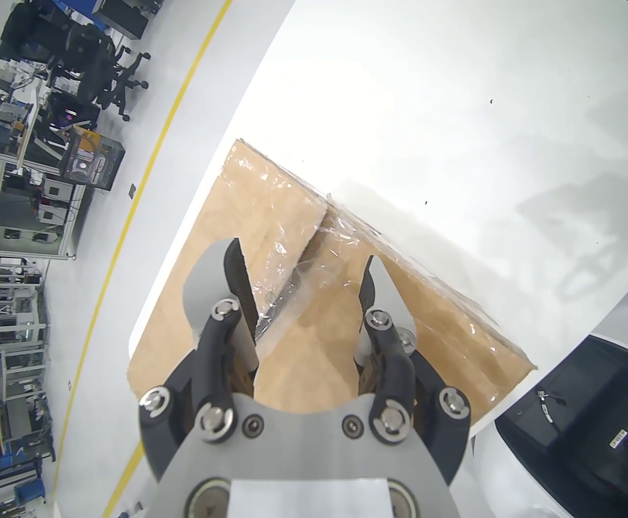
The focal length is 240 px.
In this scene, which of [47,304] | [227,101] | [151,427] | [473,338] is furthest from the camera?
[47,304]

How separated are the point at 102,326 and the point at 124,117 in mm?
2021

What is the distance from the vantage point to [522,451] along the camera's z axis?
410 millimetres

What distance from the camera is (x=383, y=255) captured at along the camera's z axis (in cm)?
12.8

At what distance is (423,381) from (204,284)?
86mm

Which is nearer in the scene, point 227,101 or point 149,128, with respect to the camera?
point 227,101

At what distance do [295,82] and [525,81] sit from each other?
31.3 centimetres

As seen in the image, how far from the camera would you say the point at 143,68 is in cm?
217.4

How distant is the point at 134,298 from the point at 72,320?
1625 millimetres

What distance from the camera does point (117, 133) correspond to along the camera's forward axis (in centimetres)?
231.3

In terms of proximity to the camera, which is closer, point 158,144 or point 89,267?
point 158,144

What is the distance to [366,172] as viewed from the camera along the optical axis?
12.12 inches

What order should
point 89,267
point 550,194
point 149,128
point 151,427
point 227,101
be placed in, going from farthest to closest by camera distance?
point 89,267, point 149,128, point 227,101, point 550,194, point 151,427

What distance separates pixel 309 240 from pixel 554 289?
0.237 meters

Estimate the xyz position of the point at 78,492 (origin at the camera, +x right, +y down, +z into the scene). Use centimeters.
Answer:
(-268.8, 275.5, 235.1)

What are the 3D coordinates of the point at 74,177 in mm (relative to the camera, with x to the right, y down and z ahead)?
(-2147, -768, 2042)

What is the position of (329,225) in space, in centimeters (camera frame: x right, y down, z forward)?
(1.6, -2.2, 14.7)

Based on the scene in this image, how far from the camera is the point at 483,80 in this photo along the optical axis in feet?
0.795

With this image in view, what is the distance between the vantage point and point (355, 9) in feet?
1.085

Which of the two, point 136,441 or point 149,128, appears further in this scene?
point 149,128

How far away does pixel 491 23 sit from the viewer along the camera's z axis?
0.779 ft

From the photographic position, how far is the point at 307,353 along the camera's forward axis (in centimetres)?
14.5

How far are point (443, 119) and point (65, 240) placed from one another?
144.84 inches
